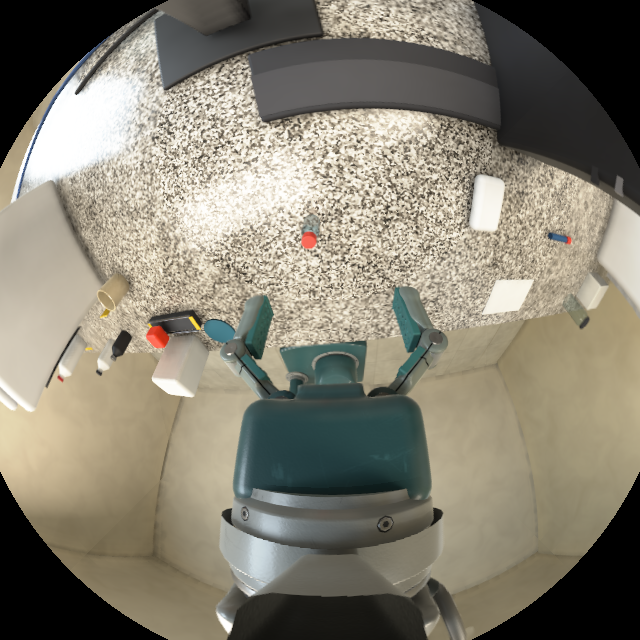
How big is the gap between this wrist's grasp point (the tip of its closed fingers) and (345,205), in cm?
29.3

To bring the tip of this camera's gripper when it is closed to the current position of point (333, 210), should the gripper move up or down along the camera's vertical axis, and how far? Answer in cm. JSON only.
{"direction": "up", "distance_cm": 18.4}

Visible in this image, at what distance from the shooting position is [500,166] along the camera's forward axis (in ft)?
0.756

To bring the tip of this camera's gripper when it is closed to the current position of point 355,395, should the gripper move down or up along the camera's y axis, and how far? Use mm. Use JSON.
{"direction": "down", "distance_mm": 35}

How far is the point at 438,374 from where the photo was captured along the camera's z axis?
2501 mm

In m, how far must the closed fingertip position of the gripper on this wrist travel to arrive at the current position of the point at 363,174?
0.299

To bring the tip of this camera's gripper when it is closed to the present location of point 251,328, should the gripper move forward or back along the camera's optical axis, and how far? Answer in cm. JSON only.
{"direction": "back", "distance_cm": 1.9}

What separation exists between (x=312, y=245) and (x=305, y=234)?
0.020m

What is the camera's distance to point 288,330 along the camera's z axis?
1.898 ft

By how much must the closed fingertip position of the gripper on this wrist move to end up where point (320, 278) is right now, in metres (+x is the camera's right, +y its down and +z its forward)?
(-0.005, -0.078, 0.336)

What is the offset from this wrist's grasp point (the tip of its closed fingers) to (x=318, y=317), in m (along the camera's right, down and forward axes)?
(-0.010, 0.005, 0.421)

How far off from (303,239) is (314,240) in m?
0.016

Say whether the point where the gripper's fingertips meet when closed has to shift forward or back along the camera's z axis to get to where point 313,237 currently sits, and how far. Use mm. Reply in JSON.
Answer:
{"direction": "forward", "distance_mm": 171}

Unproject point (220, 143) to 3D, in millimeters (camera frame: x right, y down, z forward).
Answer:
(-168, -298, 245)

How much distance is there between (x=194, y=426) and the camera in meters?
2.467

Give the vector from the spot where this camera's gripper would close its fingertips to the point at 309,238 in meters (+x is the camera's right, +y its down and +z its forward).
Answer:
(-0.022, -0.105, 0.172)

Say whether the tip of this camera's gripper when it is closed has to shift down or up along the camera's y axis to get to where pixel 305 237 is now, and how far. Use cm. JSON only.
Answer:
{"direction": "up", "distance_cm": 10.7}

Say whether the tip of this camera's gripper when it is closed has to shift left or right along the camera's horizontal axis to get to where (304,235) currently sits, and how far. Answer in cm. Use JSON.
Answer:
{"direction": "left", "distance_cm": 2.9}

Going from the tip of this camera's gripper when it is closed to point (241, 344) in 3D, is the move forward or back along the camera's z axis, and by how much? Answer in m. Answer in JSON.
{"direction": "back", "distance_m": 0.026}

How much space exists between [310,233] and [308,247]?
0.070 ft
